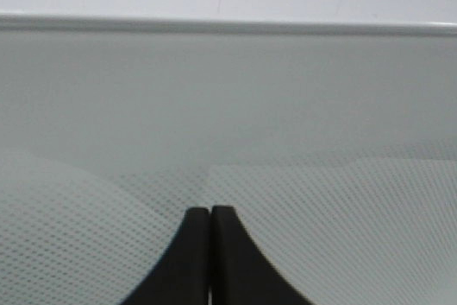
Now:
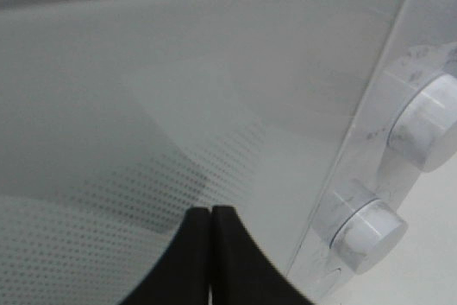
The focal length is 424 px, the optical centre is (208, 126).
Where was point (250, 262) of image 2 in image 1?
on the gripper
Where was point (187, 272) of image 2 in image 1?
on the gripper
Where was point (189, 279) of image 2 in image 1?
on the gripper
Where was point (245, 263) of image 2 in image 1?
on the gripper
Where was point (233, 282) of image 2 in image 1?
on the gripper
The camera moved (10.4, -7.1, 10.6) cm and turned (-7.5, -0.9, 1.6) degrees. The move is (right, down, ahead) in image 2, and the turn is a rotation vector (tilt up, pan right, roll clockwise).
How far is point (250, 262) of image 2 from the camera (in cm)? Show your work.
Match in image 1: it moves with the camera, so can't triangulate
Estimated depth ~ 8.7 cm
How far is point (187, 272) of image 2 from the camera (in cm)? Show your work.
Match in image 1: it moves with the camera, so can't triangulate
Estimated depth ~ 8.3 cm
